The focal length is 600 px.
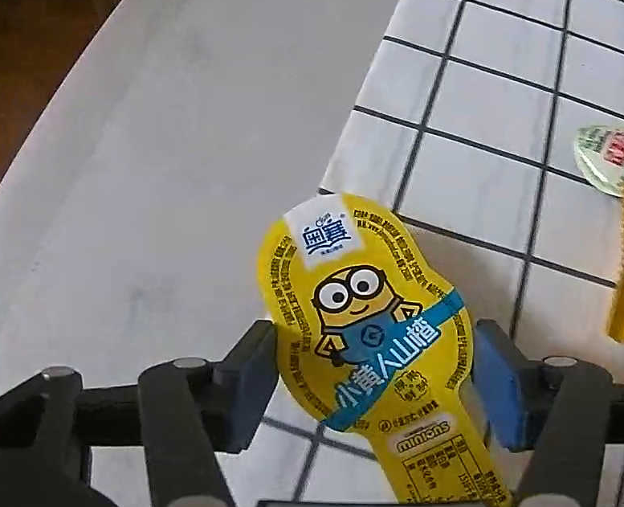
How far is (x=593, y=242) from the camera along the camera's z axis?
0.645 ft

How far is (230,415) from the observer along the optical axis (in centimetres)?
10.5

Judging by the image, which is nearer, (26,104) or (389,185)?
(389,185)

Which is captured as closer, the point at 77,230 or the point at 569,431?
the point at 569,431

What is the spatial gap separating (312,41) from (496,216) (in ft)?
0.343

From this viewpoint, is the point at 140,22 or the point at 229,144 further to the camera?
the point at 140,22

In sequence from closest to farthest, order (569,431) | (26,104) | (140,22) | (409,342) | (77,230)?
(569,431) → (409,342) → (77,230) → (140,22) → (26,104)

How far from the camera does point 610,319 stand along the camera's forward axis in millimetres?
163

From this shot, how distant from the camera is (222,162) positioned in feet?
0.695

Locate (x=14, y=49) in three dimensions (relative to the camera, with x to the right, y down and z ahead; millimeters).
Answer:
(-721, -461, 1245)

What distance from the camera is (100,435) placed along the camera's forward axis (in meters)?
0.094

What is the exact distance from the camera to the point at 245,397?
0.114 m

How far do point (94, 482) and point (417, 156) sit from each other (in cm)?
15.6

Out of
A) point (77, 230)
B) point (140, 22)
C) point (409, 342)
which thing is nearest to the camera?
point (409, 342)

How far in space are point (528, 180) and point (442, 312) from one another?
84 mm

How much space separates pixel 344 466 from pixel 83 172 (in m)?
0.138

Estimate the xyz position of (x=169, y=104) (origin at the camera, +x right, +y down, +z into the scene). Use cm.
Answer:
(-5.6, -5.7, 22.3)

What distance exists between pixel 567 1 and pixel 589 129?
0.088 metres

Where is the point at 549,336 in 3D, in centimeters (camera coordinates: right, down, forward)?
(7.6, 2.8, 18.3)

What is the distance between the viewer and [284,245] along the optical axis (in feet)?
0.535

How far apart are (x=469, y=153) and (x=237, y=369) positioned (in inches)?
5.33

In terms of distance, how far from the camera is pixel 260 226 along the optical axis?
0.201 meters

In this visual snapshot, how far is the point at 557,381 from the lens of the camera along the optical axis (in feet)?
0.319
